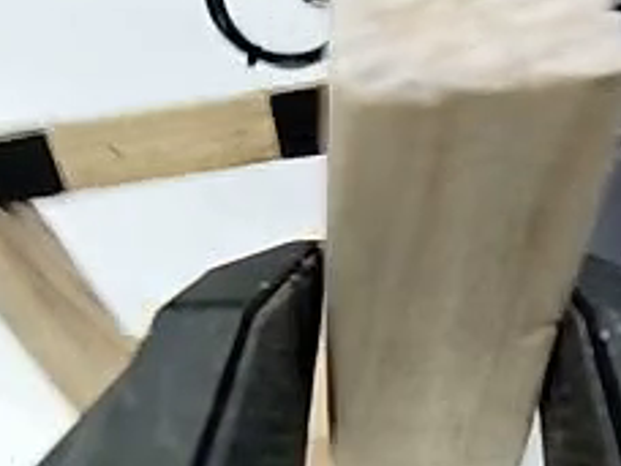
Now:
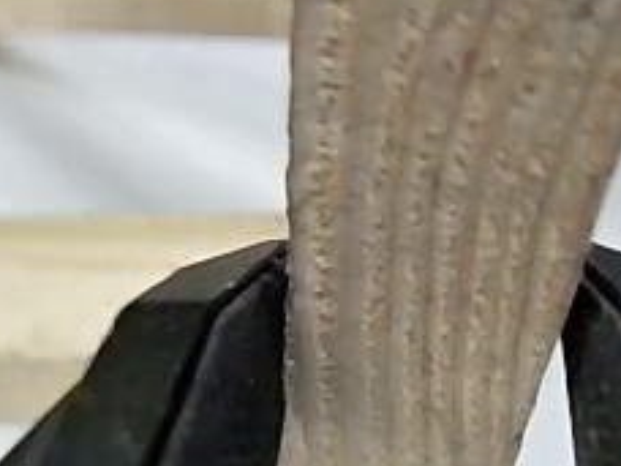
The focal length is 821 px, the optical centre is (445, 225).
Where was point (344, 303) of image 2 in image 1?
moved
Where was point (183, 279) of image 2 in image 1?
on the gripper
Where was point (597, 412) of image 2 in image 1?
on the gripper
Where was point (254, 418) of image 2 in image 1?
on the gripper
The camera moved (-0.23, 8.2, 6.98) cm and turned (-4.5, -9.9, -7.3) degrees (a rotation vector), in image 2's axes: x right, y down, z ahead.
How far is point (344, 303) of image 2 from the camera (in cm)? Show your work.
Same point in image 1: it moved, so can't triangulate
Depth ≈ 8.3 cm
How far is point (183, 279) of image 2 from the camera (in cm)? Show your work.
Same point in image 1: it moves with the camera, so can't triangulate
Depth ≈ 8.6 cm
